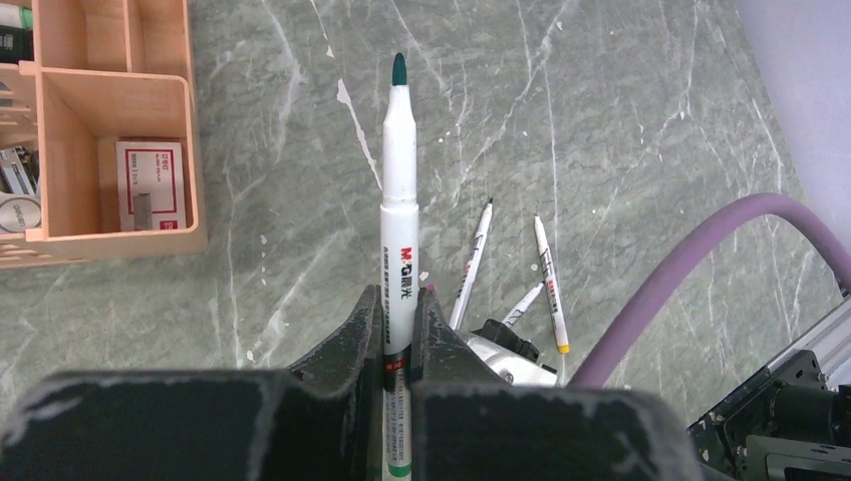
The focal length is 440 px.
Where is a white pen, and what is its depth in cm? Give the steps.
Location: (545, 256)
Edge pixels: (537, 215), (565, 353)
Apparent size = √((565 − 537)² + (353 − 215)²) = 141 px
Real size ≈ 13.0 cm
Depth = focal length × real size / apparent size = 440 × 13.0 / 141 = 40.6 cm
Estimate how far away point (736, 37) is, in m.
0.59
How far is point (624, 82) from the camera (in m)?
0.49
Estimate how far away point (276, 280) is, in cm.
31.6
